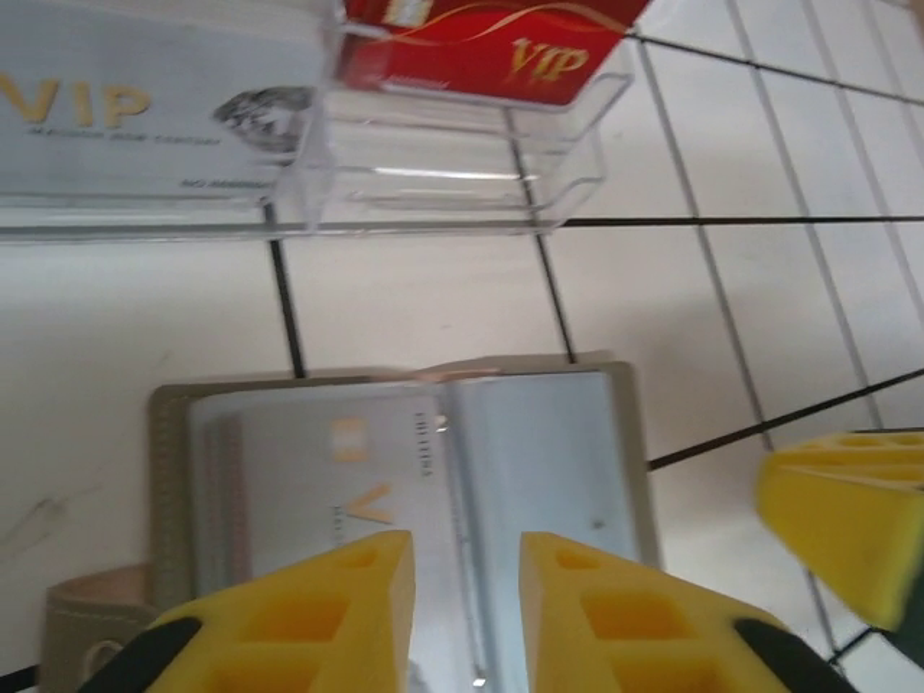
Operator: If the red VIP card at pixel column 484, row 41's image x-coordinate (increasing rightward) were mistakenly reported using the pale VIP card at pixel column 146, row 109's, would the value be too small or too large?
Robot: Too small.
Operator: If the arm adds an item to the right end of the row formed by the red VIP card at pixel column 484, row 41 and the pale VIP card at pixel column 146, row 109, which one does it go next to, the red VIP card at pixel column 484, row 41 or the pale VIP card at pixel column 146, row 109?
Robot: The red VIP card.
